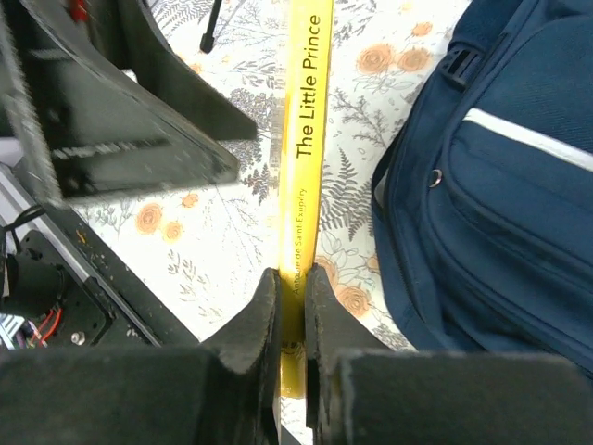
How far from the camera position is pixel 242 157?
0.438m

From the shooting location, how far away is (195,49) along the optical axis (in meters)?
0.533

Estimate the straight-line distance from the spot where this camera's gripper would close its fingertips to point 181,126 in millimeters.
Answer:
86

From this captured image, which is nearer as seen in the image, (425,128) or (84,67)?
(84,67)

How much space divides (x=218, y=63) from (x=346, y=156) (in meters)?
0.233

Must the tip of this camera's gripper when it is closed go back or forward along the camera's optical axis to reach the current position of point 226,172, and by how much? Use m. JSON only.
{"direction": "forward", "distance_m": 0.039}

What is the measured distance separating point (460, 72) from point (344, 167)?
0.127 meters

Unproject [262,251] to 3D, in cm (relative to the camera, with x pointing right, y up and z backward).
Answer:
(-3.3, -2.8, -38.7)

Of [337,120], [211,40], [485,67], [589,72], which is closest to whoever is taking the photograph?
[589,72]

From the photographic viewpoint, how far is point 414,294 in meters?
0.251

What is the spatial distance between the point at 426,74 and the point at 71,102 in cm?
32.7

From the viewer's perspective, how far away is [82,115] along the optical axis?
0.174 m

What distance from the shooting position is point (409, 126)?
31.9 cm

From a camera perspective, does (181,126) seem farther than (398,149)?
No

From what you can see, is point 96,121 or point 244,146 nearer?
point 96,121

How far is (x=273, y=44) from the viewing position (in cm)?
48.4

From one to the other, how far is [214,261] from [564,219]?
0.986 ft

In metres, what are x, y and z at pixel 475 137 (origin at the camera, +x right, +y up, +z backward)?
(0.108, 0.051, -0.242)

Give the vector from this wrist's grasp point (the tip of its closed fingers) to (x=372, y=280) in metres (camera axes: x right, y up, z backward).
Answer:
(0.065, -0.029, -0.191)

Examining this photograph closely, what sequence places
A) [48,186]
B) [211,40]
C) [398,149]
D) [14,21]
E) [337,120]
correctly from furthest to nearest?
1. [211,40]
2. [337,120]
3. [398,149]
4. [48,186]
5. [14,21]

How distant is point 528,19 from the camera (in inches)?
11.24

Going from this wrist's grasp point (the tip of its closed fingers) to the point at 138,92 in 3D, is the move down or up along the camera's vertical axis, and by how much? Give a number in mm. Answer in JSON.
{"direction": "up", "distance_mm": 76}

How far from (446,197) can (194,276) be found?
260 millimetres

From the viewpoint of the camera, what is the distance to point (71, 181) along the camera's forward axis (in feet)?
0.586

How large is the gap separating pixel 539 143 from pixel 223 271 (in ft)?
0.937

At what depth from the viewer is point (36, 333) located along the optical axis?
0.448 meters

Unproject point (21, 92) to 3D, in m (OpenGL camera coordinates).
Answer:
(-0.108, 0.051, -0.156)
